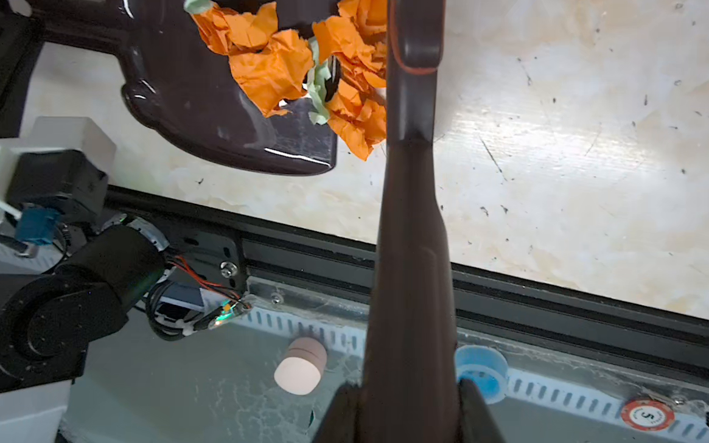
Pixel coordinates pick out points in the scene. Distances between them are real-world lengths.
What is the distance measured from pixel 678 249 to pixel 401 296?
26.2 centimetres

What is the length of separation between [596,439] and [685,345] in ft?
0.44

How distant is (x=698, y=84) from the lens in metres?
0.20

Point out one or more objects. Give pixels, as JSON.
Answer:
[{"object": "dark brush", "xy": [414, 11]}]

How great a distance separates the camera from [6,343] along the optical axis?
29.7cm

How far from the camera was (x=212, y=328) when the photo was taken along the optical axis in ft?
1.40

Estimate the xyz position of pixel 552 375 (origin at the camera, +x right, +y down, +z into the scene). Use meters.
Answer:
(0.169, 0.121, 0.346)

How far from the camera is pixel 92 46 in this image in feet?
0.94

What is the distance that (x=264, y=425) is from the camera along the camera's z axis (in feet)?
1.80

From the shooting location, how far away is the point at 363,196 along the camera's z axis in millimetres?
314

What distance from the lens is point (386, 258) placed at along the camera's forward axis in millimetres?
103

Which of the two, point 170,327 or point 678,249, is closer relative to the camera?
point 678,249

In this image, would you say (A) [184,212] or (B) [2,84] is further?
(A) [184,212]

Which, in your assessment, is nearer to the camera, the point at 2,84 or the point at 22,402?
the point at 2,84

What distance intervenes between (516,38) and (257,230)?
0.26 meters

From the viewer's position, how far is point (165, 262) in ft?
1.33

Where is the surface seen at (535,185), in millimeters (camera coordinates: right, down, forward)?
(122, -23, 262)

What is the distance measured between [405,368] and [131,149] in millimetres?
355
